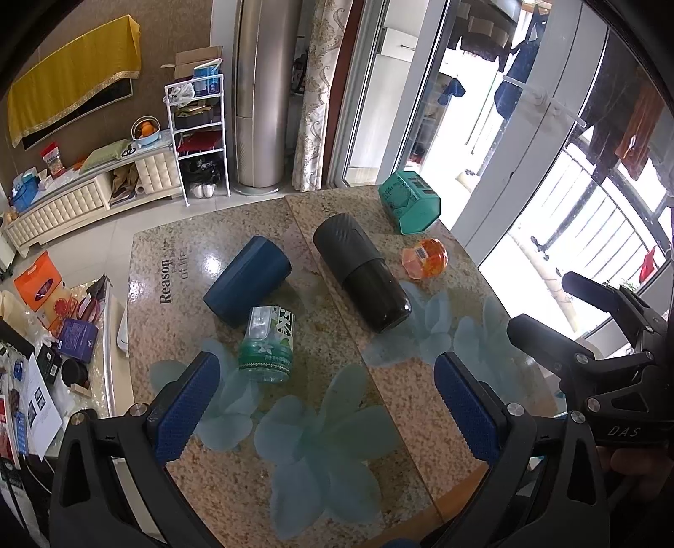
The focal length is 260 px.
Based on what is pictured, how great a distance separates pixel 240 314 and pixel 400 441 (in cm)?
26.7

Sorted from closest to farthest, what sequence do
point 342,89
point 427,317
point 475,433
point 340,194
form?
point 475,433 < point 427,317 < point 340,194 < point 342,89

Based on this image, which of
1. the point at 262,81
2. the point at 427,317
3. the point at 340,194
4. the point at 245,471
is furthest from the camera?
the point at 262,81

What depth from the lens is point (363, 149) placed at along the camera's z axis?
5.473ft

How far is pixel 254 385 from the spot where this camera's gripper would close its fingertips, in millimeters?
218

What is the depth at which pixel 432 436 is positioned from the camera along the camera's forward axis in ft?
0.94

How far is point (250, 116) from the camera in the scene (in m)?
1.23

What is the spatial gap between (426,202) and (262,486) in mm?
509

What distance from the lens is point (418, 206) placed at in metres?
0.44

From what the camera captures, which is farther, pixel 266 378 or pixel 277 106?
pixel 277 106

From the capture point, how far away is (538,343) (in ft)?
0.31

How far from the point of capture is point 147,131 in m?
1.11

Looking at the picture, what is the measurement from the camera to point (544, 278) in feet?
5.44

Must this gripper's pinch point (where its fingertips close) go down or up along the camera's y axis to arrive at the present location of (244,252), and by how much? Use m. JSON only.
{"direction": "up", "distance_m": 0.072}

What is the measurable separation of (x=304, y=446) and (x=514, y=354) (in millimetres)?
395

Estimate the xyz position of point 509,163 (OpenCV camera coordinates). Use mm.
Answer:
(532, -350, 581)

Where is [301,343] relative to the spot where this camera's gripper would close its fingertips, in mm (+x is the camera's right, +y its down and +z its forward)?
(-41, 51, 213)

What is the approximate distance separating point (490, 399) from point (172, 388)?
114mm

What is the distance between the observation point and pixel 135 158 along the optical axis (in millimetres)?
1139

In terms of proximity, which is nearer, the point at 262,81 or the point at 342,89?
the point at 262,81

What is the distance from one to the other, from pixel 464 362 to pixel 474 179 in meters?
2.45

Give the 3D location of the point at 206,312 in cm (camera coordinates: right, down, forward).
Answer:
(-18.2, 4.7, 34.3)

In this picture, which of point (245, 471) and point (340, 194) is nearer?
point (245, 471)

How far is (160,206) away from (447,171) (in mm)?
2398

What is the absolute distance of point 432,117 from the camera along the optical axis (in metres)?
1.62

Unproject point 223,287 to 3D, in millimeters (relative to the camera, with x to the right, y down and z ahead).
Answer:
(-137, 9, 306)

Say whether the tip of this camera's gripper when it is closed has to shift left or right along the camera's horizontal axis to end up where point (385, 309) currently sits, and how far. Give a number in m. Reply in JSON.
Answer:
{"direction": "right", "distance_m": 0.069}
